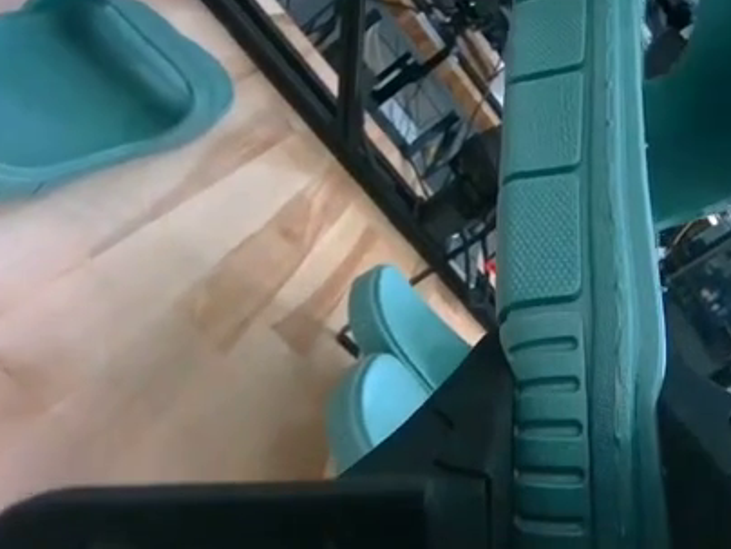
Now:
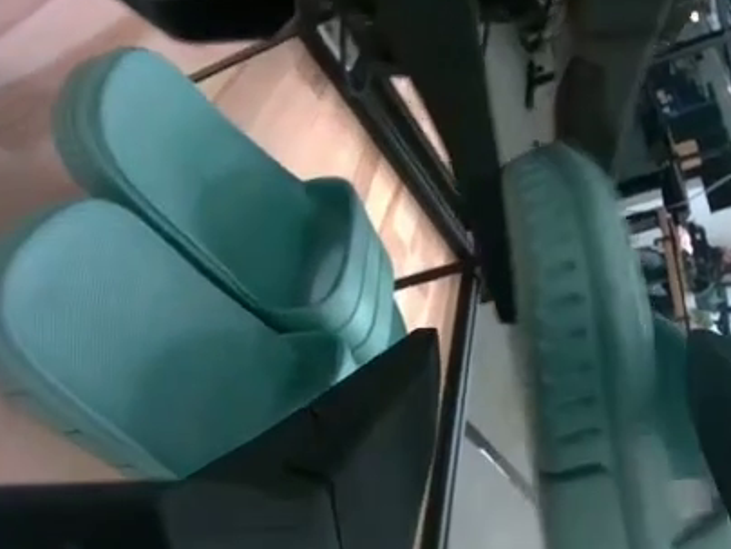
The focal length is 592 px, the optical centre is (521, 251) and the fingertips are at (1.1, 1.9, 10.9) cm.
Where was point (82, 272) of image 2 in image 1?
[385, 394]
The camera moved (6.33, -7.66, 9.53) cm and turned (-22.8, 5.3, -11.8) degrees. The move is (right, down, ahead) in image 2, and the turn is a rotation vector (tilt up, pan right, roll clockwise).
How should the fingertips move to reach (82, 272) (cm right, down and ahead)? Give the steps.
Same point in image 1: (385, 394)
Lens distortion: small
With the camera's turn undone = (385, 394) rotated by (22.8, -5.3, 11.8) degrees = (324, 120)
Parallax in x = 324 − 82 = 242 px
Pixels from centre = 324 − 521 = -197 px
Depth = (focal length × move right − pixels from centre × move ahead) / parallax = (592 × 6.33 − (-197) × 9.53) / 242 = (3747.36 − (-1877.41)) / 242 = 5624.77 / 242 = 23.2 cm
Right of the camera ≈ -17.4 cm
Down from the camera ≈ 0.9 cm
Offset = (right, down, depth) − fingertips = (-17.4, 0.9, 23.2) − (1.1, 1.9, 10.9) = (-18.5, -1.0, 12.3) cm
Between the fingers? no
